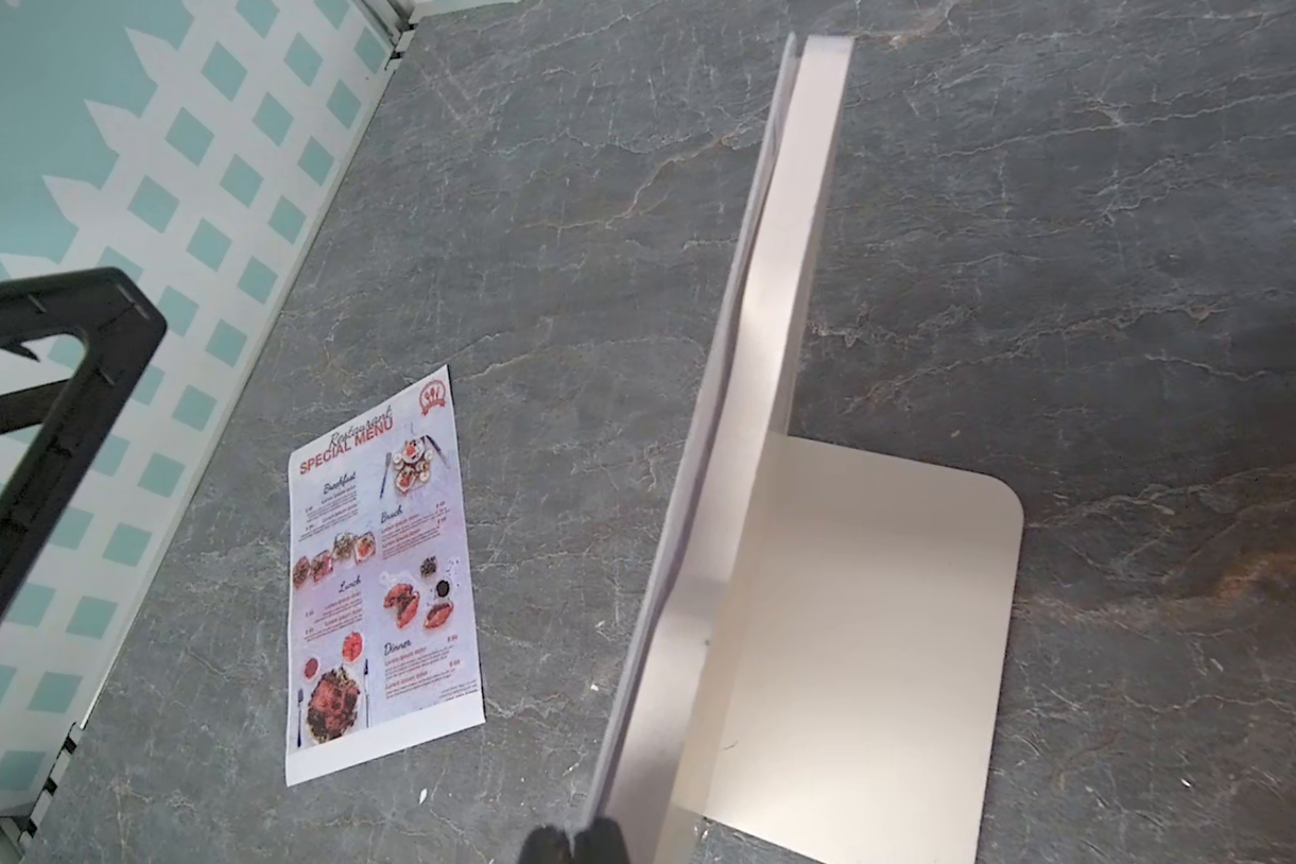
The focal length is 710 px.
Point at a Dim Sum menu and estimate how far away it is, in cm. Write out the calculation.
Pixel: (386, 672)
Opposite edges: (354, 418), (385, 752)
Span in pixels = sqrt((385 - 354)**2 + (752 - 418)**2) = 335 px
Physical span ~ 20.5 cm
Depth = focal length * physical span / span in pixels = 710 * 20.5 / 335 = 43.4 cm
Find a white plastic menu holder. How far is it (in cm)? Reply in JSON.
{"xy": [804, 721], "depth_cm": 29.0}
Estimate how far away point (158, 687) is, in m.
0.495
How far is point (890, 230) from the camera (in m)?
0.347
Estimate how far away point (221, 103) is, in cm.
58.9
